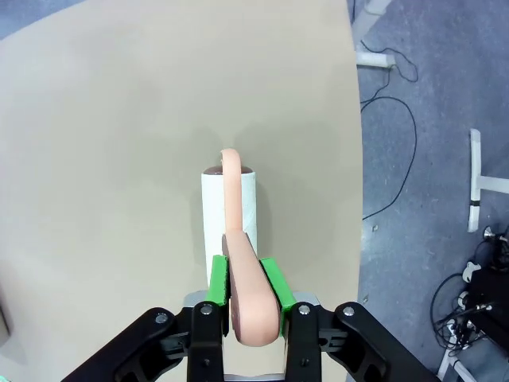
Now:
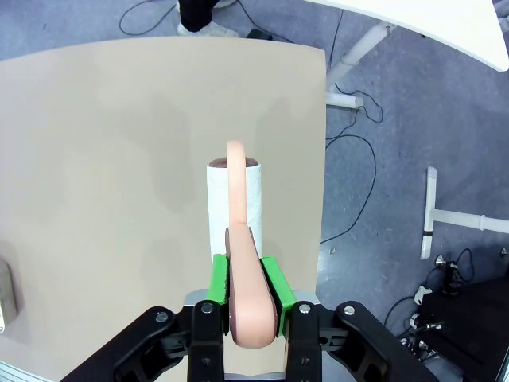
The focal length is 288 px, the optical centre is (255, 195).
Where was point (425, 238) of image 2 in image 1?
[472, 208]
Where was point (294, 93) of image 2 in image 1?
[307, 29]
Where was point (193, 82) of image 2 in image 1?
[164, 33]
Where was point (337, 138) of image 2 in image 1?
[371, 100]
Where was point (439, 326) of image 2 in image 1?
[489, 307]
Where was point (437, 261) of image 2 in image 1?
[485, 233]
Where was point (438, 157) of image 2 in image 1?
[480, 119]
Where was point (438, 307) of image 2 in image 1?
[488, 285]
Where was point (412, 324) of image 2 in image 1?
[460, 303]
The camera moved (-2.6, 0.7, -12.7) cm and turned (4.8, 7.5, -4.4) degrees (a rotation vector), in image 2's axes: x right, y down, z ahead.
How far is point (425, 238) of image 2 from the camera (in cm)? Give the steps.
In image 1: (472, 208)
Lens distortion: too large to triangulate
Depth by eye ≈ 140.2 cm
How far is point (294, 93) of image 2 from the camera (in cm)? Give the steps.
In image 1: (307, 29)
Lens distortion: too large to triangulate
Depth by eye ≈ 39.4 cm
